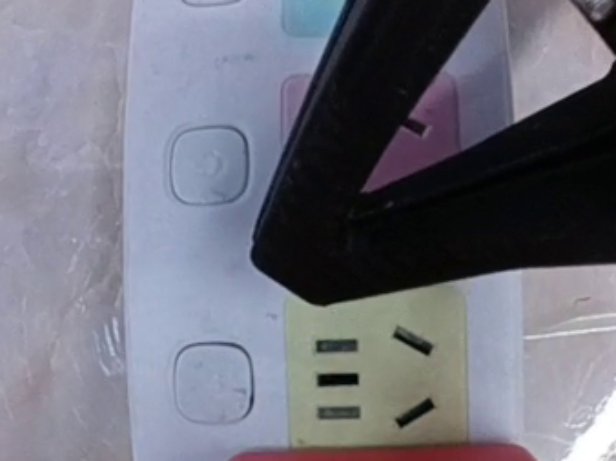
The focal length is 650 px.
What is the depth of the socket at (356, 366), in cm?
11.8
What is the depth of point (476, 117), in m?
0.11
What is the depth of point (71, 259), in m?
0.15
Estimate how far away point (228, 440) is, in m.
0.12
